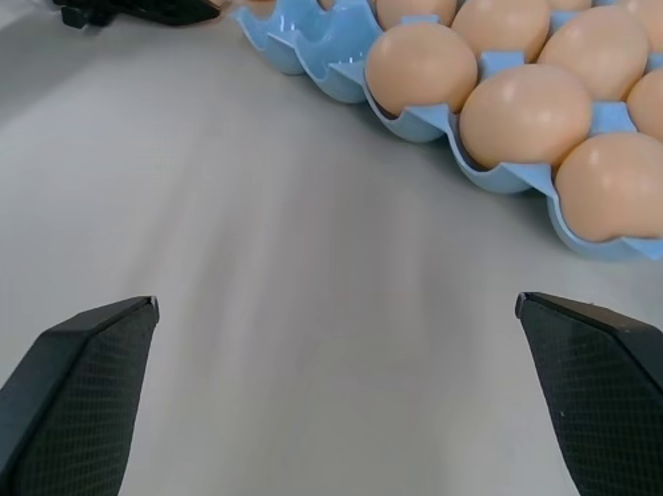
<question>How wide is the egg at pixel (420, 64) where the fingers would close on it in inches?</question>
<answer>Approx. 1.8 inches.</answer>
<question>Tell me the distance from the viewpoint to the egg at pixel (420, 64). Answer in inches.</question>
<answer>Approx. 8.3 inches.</answer>
